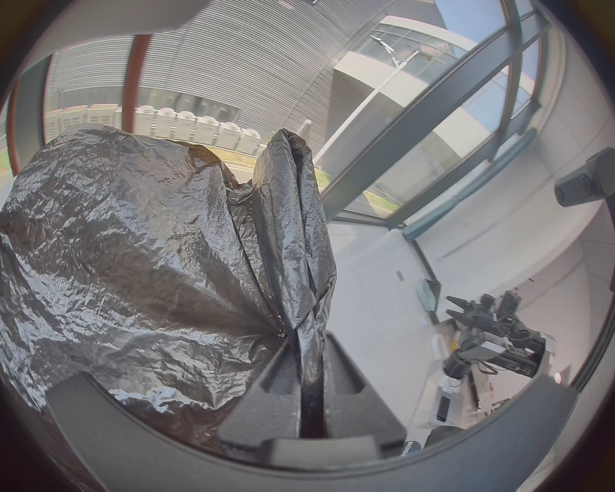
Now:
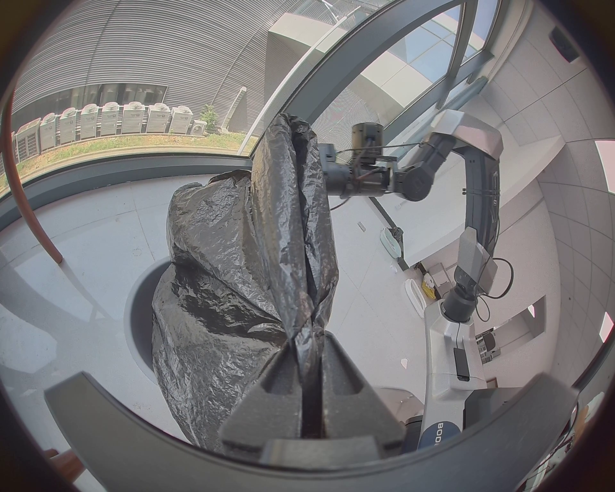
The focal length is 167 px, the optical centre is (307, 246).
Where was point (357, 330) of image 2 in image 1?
[374, 371]
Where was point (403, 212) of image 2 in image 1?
[445, 265]
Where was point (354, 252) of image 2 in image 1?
[388, 300]
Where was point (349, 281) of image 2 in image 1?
[377, 326]
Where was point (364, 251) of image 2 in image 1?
[397, 300]
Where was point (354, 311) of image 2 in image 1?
[376, 354]
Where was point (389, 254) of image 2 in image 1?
[422, 306]
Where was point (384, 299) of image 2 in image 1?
[407, 349]
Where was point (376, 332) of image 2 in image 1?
[391, 378]
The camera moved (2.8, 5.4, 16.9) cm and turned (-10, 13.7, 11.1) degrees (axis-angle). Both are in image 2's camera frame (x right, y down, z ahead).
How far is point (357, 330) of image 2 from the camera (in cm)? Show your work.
In image 1: (374, 371)
Lens distortion: too large to triangulate
Depth by eye ~ 78.7 cm
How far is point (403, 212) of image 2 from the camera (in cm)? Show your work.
In image 1: (445, 265)
Lens distortion: too large to triangulate
Depth by eye ~ 266.4 cm
